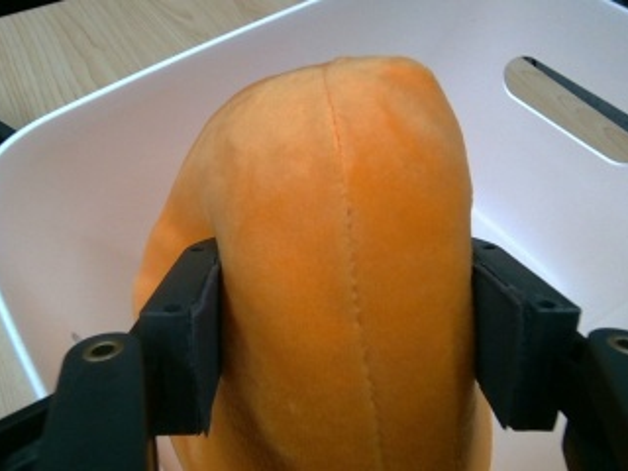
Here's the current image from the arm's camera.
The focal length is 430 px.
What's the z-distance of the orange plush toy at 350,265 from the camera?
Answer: About 74 millimetres.
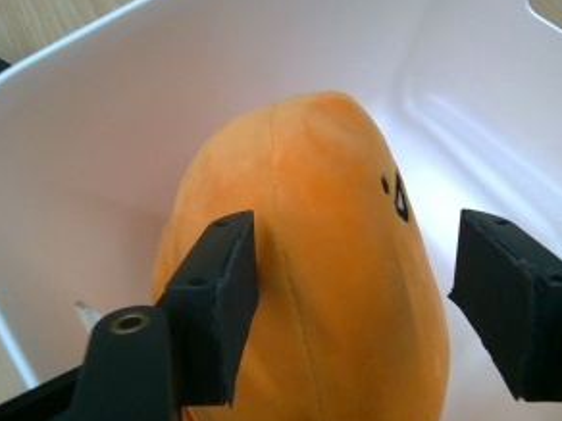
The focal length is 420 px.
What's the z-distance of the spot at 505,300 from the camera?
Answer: About 77 millimetres.
